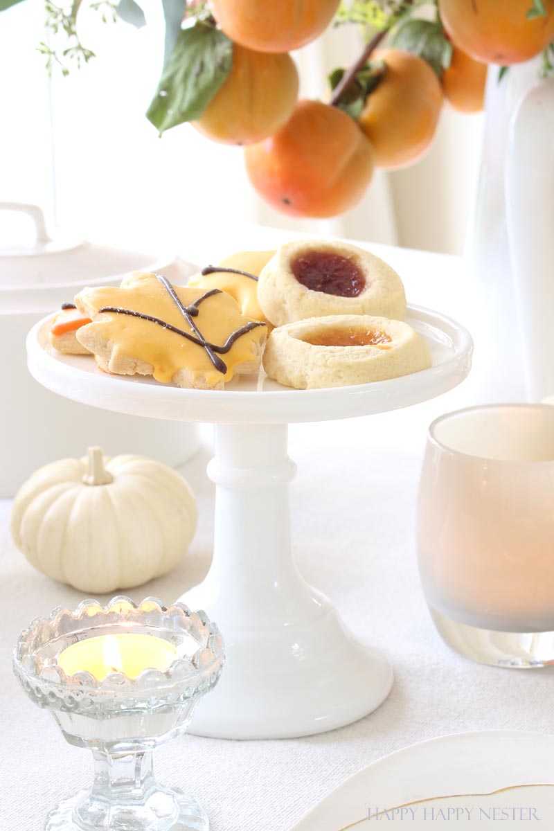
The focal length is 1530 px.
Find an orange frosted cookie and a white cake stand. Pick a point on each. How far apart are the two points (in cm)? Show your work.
Orange frosted cookie: at (170, 332), depth ~ 59.2 cm
White cake stand: at (256, 532), depth ~ 64.6 cm
Gap across the image ~ 8.8 cm
Depth gap = 64.6 - 59.2 = 5.4 cm
Total distance = sqrt(gap across the image**2 + depth gap**2) = sqrt(8.8**2 + 5.4**2) = 10.3 cm
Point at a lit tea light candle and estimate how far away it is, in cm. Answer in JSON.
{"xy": [117, 655], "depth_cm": 56.3}
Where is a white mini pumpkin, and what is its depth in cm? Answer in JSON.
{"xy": [104, 520], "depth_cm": 72.2}
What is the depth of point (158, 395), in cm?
55.6
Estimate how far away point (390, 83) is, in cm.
77.4
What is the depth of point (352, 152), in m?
0.76
